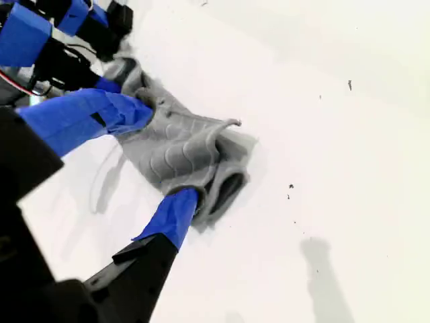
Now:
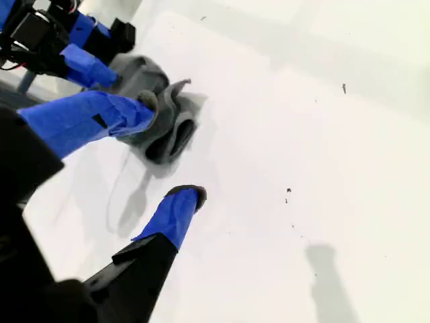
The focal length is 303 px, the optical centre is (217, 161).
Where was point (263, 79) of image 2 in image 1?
[266, 71]
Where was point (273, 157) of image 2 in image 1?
[275, 152]
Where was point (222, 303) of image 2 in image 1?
[221, 295]
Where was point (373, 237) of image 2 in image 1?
[373, 237]
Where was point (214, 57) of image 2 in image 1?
[216, 46]
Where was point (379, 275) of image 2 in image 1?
[378, 274]
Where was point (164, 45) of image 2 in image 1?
[163, 31]
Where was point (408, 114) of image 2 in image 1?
[413, 114]
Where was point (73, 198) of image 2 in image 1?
[70, 185]
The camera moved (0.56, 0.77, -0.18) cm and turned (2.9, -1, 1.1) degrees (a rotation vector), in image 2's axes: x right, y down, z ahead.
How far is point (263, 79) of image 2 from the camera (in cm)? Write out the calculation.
Same point in image 1: (266, 71)
Lens distortion: small
Without the rotation = (266, 71) rotated by (-2.9, 1, -1.1) degrees = (269, 86)
Parallax in y = 86 - 79 = 7 px, too small to triangulate
Estimated depth ≈ 28.8 cm
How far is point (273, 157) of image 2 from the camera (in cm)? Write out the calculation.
Same point in image 1: (275, 152)
Lens distortion: small
Without the rotation = (275, 152) rotated by (-2.9, 1, -1.1) degrees = (280, 166)
Parallax in y = 166 - 157 = 9 px, too small to triangulate
Estimated depth ≈ 25.4 cm
